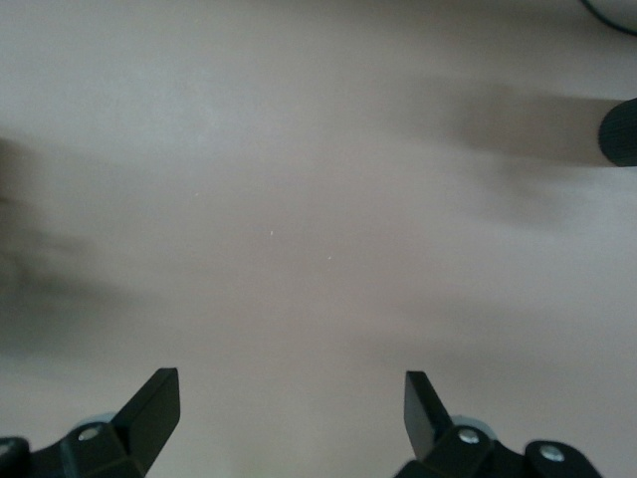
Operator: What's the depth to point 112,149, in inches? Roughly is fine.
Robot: 23
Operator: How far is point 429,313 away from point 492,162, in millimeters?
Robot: 249
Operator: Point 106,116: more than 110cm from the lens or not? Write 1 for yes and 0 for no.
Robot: 0
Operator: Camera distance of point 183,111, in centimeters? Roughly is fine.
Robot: 58
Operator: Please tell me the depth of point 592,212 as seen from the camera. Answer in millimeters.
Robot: 580
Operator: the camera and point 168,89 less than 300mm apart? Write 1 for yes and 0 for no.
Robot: 0
